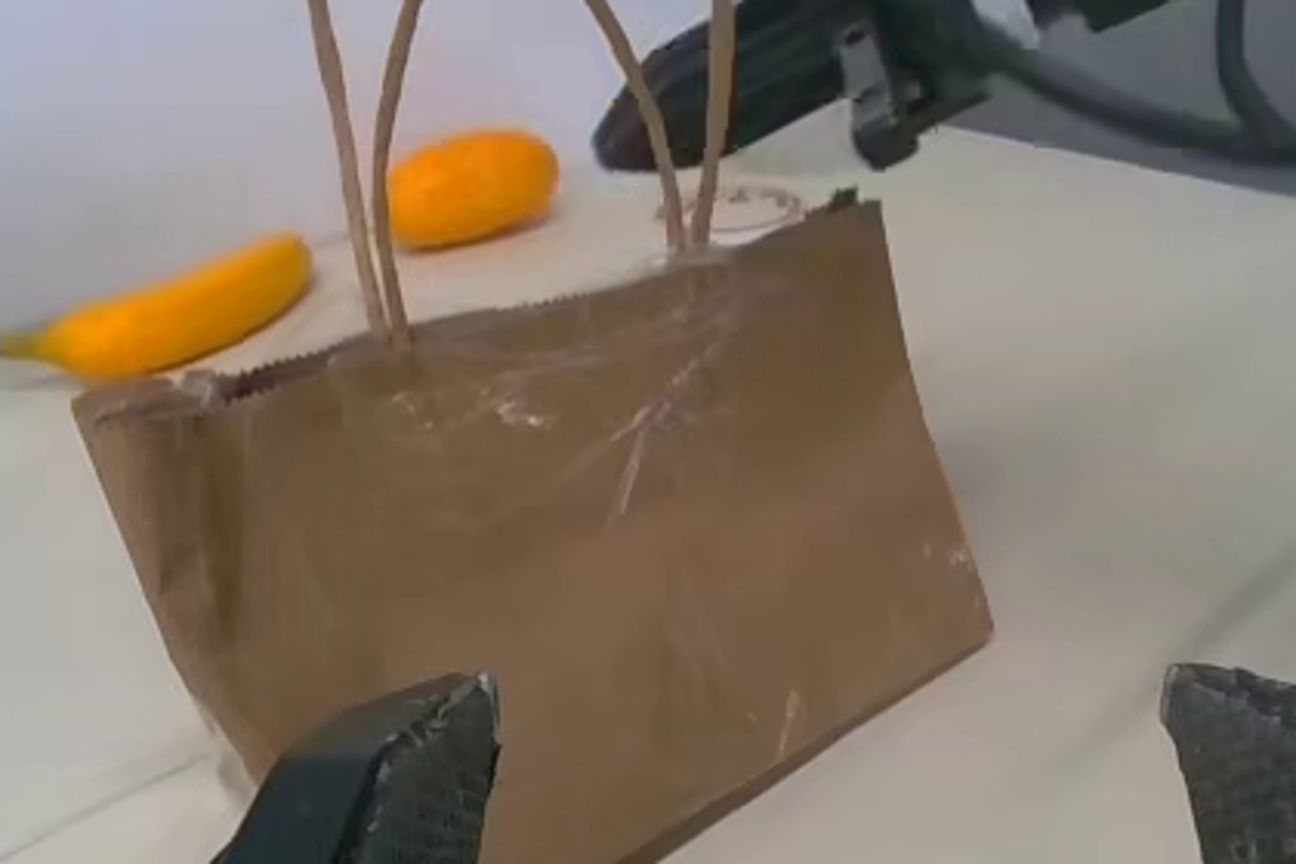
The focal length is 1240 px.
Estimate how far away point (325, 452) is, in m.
0.23
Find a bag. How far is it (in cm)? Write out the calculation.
Pixel: (556, 597)
Edge pixels: (127, 542), (850, 200)
Size in the image = √((850 − 127)² + (542 − 200)²) = 800 px
Real size ≈ 17.3 cm
Distance = focal length × real size / size in the image = 1240 × 17.3 / 800 = 26.8 cm
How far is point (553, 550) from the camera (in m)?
0.26
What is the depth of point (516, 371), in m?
0.25
